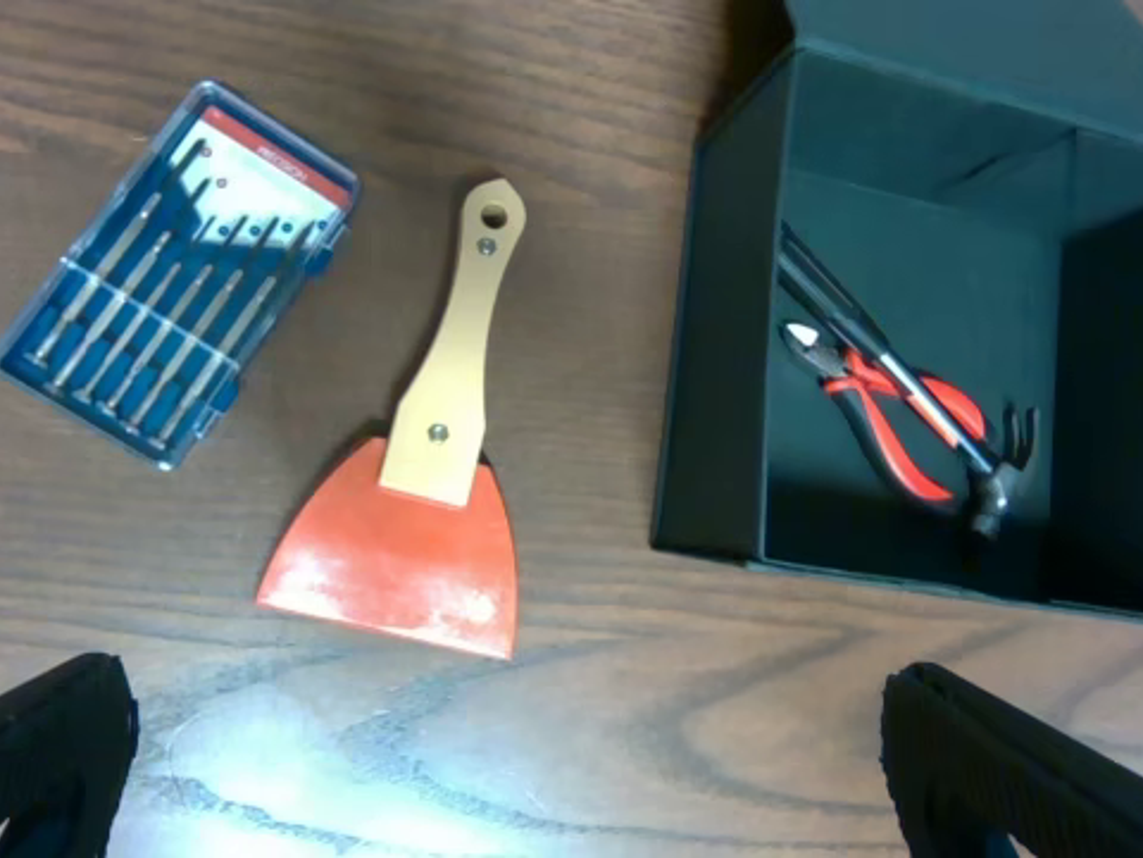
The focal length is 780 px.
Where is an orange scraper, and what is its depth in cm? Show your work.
Pixel: (396, 551)
Endpoints: (383, 633), (483, 184)
Apparent size = √((483 − 383)² + (633 − 184)²) = 460 px
Real size ≈ 17.5 cm
Distance = focal length × real size / apparent size = 780 × 17.5 / 460 = 29.7 cm
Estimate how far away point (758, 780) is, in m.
0.32
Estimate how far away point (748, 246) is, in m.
0.28
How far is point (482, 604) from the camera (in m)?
0.29
